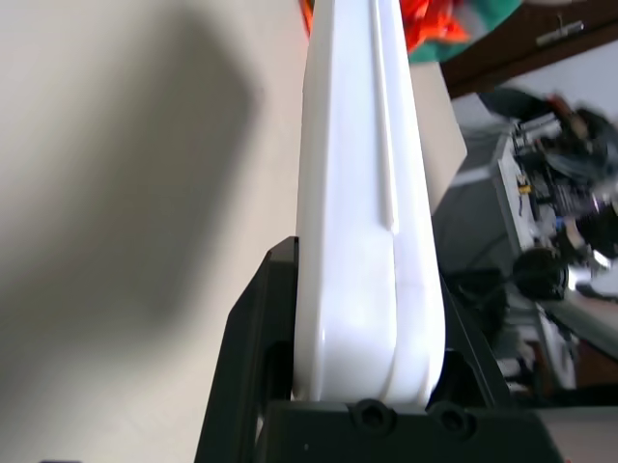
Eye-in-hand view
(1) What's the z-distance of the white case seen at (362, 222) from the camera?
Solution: 0.086 m
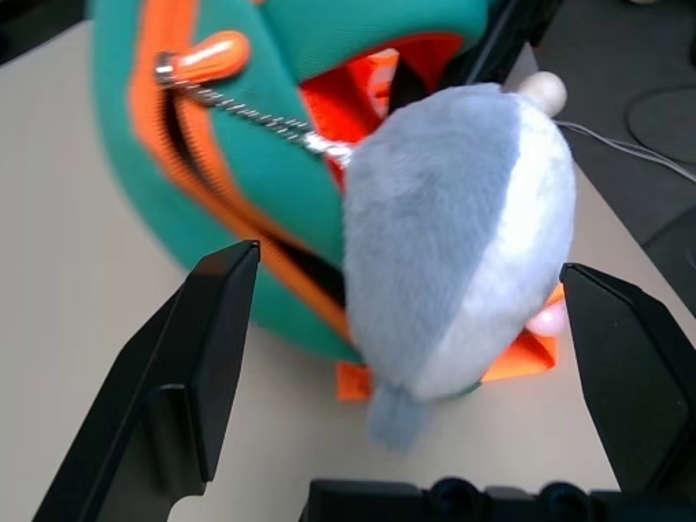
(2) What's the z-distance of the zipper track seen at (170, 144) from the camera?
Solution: 0.160 m
